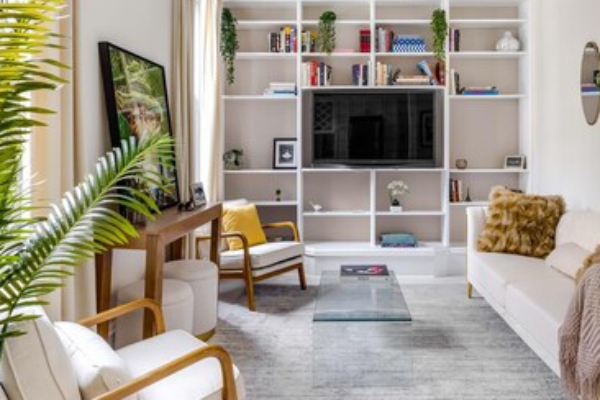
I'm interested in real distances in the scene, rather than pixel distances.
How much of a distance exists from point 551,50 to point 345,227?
257cm

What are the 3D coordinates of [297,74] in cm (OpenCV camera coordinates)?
(-1, -119, 488)

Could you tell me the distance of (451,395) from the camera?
266cm

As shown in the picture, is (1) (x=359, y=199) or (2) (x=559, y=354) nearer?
(2) (x=559, y=354)

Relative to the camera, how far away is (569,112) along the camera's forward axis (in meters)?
3.93

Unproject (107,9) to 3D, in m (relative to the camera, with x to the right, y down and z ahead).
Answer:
(-1.04, -1.05, 2.89)

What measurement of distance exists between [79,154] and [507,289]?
247 cm

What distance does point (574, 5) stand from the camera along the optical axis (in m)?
3.75

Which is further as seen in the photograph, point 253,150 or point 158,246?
point 253,150

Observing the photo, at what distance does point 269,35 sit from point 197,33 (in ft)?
2.49

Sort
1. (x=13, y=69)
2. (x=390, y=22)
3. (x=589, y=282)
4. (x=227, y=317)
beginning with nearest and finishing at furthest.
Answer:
(x=13, y=69) → (x=589, y=282) → (x=227, y=317) → (x=390, y=22)

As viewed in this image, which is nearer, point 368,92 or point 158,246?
point 158,246

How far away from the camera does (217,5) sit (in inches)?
184

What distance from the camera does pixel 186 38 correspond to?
394 cm

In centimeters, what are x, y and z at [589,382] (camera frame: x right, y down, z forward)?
(117, 73, 207)

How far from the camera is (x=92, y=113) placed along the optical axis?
2830 mm

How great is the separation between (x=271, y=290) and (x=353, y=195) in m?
1.33

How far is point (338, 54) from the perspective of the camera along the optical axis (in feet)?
16.0

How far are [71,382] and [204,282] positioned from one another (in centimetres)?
169

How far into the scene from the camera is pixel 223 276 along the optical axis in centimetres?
424

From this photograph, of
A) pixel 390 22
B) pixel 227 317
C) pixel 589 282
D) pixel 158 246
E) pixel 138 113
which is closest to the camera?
pixel 589 282

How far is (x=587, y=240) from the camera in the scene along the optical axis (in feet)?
10.7

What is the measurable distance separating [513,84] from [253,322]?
3.40 metres
